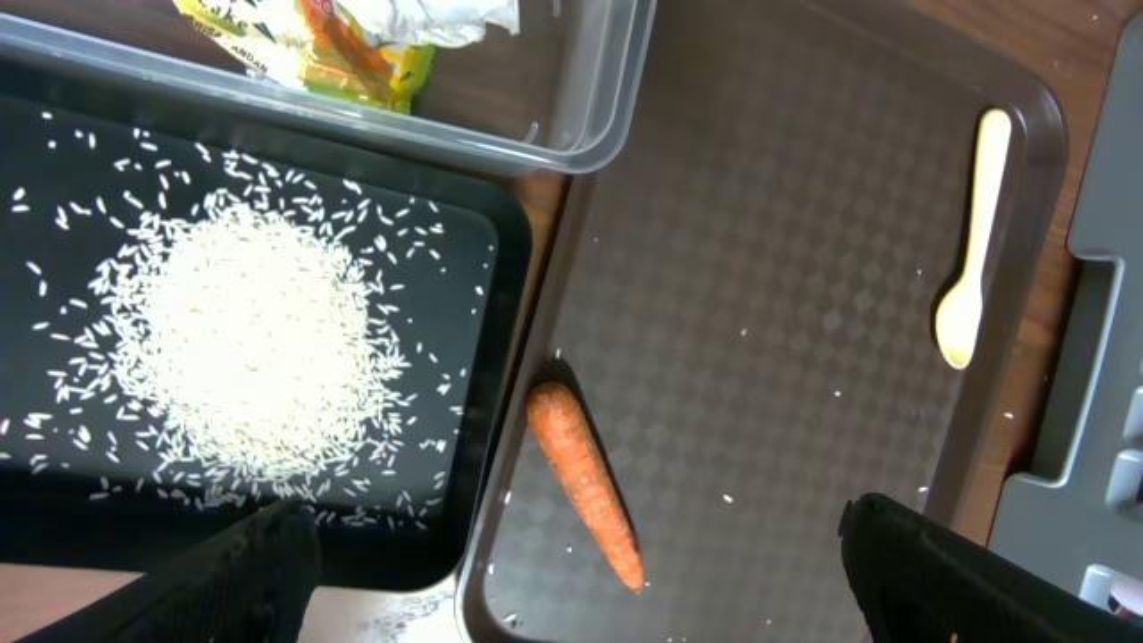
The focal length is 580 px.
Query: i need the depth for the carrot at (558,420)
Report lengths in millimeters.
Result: About 293 millimeters
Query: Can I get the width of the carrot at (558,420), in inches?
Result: About 0.9 inches
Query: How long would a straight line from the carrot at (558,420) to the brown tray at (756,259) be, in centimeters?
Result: About 14.5 centimeters
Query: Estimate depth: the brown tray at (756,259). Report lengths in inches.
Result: About 13.0 inches
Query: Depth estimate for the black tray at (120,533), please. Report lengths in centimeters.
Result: About 25.3 centimeters
